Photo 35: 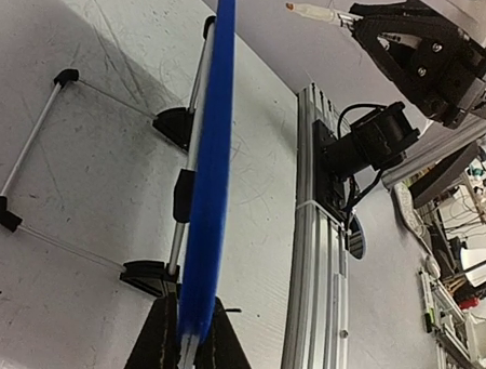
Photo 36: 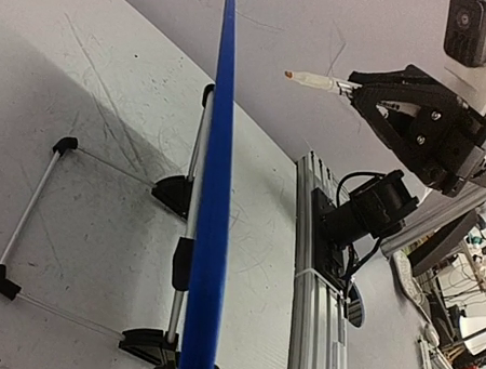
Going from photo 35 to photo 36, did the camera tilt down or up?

up

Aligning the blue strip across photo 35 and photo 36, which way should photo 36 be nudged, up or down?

up

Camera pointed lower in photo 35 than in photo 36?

yes

